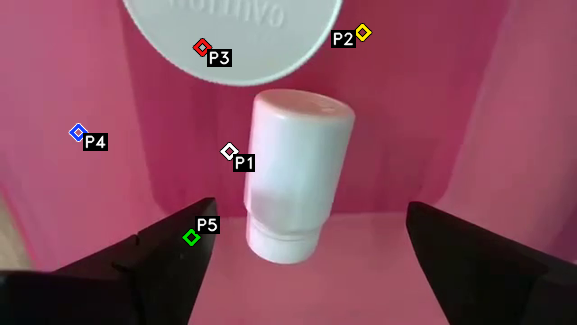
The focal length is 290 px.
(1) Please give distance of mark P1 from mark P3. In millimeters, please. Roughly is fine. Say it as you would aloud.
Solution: eighty-seven millimetres
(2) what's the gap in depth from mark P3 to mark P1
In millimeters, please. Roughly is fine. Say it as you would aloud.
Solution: eighty-five millimetres
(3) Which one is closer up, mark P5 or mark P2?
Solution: mark P5
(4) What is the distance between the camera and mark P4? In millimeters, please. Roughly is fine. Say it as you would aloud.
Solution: one hundred thirty-three millimetres
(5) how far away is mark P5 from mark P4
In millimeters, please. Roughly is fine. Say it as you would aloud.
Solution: ninety-one millimetres
